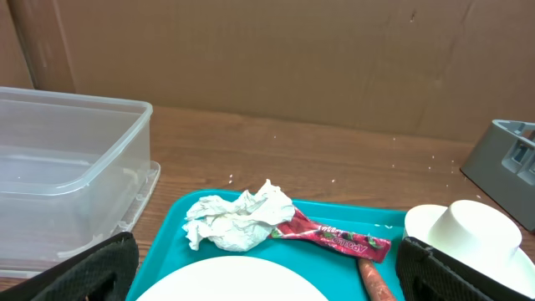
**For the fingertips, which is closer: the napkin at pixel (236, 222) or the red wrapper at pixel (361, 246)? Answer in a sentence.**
The napkin, it's closer.

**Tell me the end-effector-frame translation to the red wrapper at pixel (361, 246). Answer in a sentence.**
It's 9.8 cm right, 14.2 cm down and 14.1 cm forward in the gripper's frame.

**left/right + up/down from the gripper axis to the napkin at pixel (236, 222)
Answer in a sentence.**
The sideways and vertical offset from the gripper's axis to the napkin at pixel (236, 222) is 3.2 cm left and 11.4 cm down.

